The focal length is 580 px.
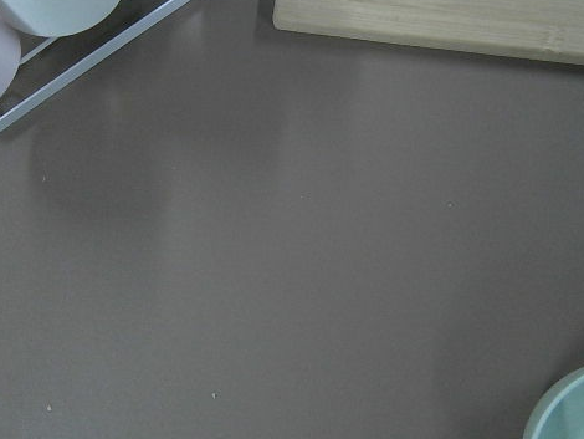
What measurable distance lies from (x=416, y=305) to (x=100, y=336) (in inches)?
8.33

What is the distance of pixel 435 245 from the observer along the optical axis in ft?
1.26

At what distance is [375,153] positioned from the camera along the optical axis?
1.271ft

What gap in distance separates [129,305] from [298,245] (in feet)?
0.39

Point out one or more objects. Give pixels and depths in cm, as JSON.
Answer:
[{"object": "cup rack", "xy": [148, 19], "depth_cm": 39.2}]

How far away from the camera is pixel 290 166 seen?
1.280 ft

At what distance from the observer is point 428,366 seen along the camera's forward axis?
1.249ft

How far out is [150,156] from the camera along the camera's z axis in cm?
39.6

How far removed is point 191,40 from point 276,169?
0.11 meters

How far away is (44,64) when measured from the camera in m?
0.40

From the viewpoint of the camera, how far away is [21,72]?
400 mm

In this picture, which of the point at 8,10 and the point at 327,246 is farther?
the point at 327,246

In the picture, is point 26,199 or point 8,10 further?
point 26,199

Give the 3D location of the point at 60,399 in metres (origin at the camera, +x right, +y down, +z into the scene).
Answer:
(-0.153, 0.119, 0.394)

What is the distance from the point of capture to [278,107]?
1.286 feet

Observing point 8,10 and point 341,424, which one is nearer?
point 8,10

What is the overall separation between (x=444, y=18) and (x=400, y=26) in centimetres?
2.9

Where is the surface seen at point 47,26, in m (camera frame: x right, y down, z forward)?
(-0.129, -0.102, 0.305)
